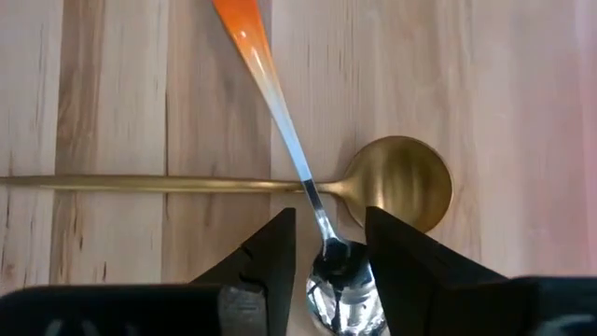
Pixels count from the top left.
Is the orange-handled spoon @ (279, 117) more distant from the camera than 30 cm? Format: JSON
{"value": false}
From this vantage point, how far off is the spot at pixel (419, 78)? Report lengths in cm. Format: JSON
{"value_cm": 13.1}
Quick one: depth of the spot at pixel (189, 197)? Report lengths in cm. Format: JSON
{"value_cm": 12.5}
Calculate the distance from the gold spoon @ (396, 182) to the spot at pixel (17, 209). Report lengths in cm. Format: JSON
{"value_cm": 15.4}
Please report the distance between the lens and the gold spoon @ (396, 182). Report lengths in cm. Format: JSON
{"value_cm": 11.7}
